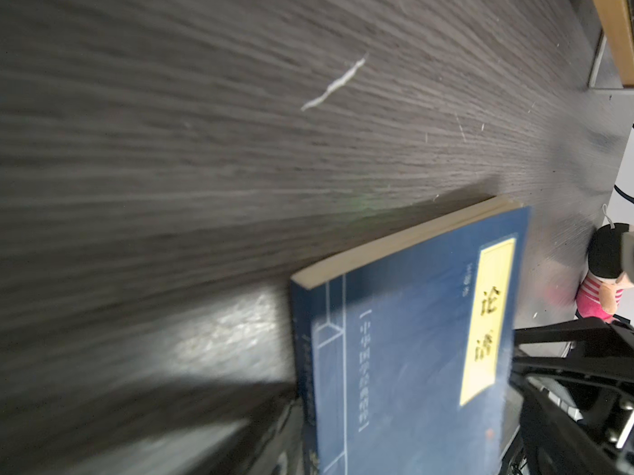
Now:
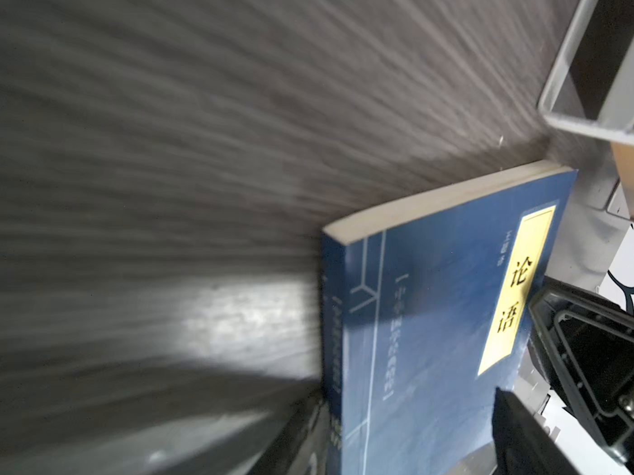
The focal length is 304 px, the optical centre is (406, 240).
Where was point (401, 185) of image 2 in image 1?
moved
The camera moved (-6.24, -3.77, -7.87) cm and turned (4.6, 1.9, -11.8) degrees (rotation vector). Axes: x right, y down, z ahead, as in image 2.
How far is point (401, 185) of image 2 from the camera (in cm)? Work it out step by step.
In image 1: it moved, so can't triangulate
Depth by eye ≈ 8.2 cm
